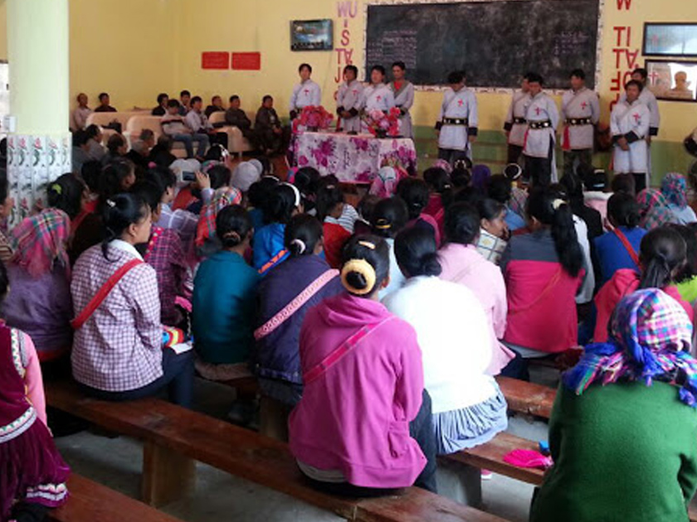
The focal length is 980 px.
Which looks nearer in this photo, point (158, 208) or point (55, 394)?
point (55, 394)

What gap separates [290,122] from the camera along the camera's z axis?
1317cm

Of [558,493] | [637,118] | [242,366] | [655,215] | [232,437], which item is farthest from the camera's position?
[637,118]

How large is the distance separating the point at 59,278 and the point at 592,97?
7.71 m

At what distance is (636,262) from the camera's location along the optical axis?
436cm

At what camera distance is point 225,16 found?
13811 mm

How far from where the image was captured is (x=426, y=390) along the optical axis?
301cm

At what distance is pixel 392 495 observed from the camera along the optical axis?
2.72 meters

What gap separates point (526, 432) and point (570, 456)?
1.88 meters

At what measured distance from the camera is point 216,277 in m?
3.73

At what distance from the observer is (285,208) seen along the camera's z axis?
4111 mm

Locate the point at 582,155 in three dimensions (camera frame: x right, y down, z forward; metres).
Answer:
(2.46, -1.11, 10.36)

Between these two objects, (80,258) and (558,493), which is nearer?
(558,493)

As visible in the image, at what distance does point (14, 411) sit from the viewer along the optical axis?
2.54 meters

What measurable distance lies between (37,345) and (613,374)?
7.37 ft

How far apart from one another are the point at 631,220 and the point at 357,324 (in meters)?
2.29

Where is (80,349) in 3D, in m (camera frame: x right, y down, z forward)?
(-0.95, 0.31, 3.43)

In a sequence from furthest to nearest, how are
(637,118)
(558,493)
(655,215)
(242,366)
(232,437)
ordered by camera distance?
(637,118)
(655,215)
(242,366)
(232,437)
(558,493)

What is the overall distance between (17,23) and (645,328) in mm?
4101

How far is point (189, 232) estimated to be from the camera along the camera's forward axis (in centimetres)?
475

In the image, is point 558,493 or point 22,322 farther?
point 22,322

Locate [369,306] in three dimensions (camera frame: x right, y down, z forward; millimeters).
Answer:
(57, 122, 2634)

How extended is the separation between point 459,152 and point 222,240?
24.3ft
